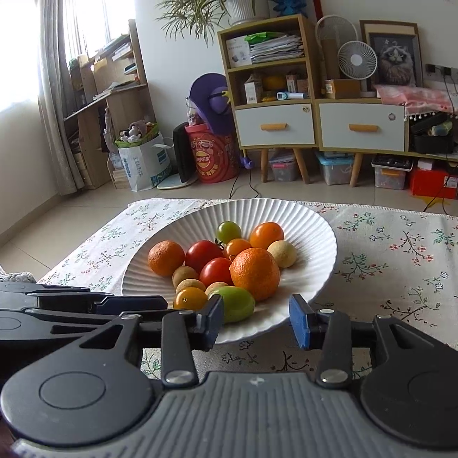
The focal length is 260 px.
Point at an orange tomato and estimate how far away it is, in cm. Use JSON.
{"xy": [265, 234], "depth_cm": 25.3}
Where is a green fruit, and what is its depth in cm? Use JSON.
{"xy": [239, 302], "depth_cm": 18.1}
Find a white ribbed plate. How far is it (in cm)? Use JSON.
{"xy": [311, 236], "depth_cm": 25.2}
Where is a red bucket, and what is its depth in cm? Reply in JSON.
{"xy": [216, 155], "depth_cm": 133.8}
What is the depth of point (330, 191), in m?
1.125
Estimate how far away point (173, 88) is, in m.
1.400
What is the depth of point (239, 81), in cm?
106.1
